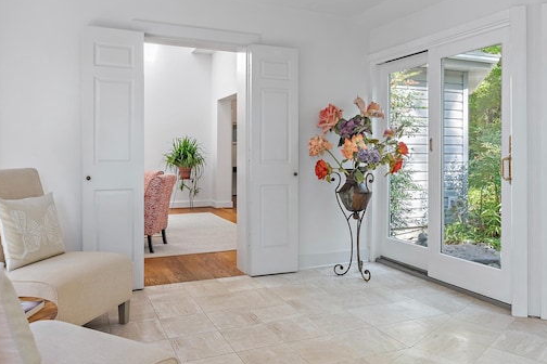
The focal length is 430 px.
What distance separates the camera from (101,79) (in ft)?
10.7

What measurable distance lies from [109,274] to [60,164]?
3.97 feet

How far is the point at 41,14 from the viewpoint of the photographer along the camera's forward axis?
10.3 ft

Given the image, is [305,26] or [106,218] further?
[305,26]

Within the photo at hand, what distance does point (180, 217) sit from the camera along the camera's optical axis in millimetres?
7213

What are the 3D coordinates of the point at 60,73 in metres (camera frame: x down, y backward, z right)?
(-0.85, -3.22, -1.66)

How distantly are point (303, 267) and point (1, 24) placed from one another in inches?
128

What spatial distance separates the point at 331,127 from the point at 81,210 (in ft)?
7.23

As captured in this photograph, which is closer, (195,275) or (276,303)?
(276,303)

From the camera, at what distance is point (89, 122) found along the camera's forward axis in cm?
323

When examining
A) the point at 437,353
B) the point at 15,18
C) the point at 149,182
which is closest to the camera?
the point at 437,353

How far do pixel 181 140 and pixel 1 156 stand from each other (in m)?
5.23

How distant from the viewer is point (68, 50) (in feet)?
10.6

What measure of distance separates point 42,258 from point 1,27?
181 cm

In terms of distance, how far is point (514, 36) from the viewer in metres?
2.99

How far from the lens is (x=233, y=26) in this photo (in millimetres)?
3784

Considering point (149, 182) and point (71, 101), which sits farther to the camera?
point (149, 182)

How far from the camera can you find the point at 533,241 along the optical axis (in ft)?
9.93

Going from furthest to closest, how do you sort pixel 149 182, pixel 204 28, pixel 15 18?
pixel 149 182 → pixel 204 28 → pixel 15 18

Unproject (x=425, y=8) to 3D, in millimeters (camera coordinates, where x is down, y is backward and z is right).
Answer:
(-1509, -3735, 1315)

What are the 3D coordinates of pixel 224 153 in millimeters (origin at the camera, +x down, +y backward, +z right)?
(-576, -8494, -991)

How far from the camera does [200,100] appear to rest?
27.8 feet

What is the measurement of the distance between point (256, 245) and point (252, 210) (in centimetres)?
32
